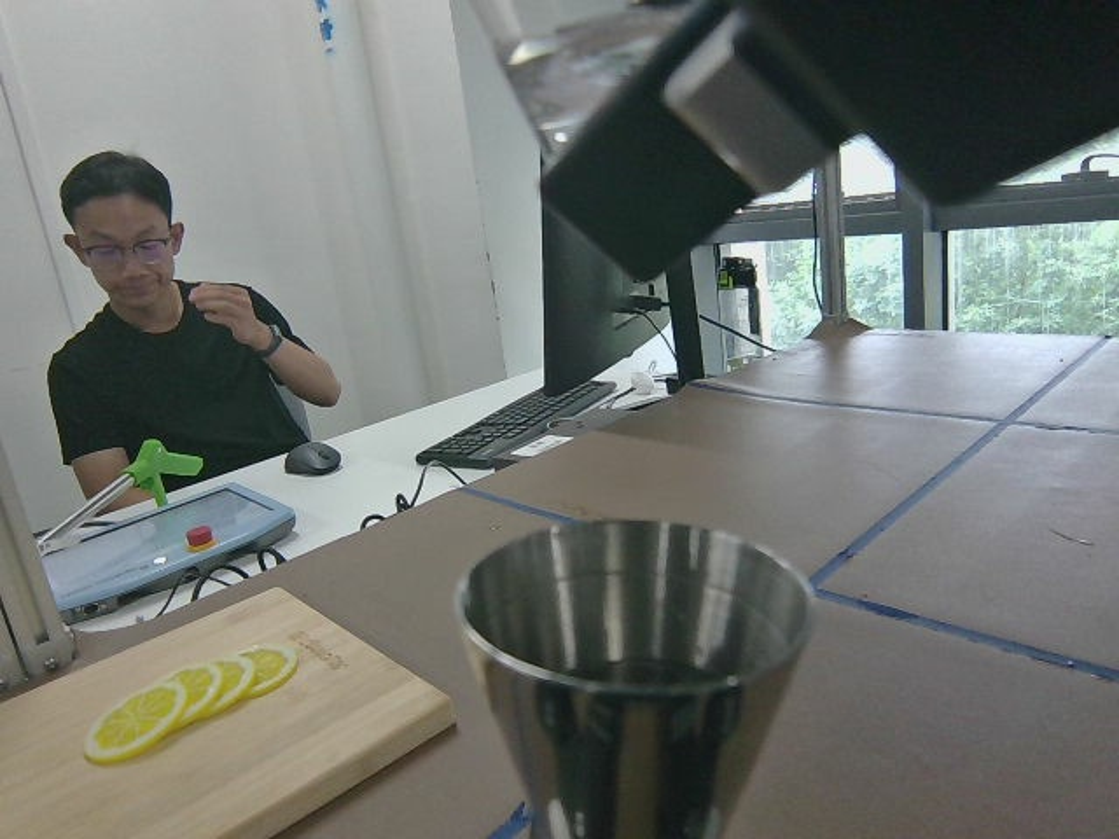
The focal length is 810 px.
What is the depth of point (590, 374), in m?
1.097
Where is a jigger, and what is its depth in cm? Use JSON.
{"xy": [635, 645], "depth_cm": 13.7}
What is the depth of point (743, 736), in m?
0.107
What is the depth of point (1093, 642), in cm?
46.0
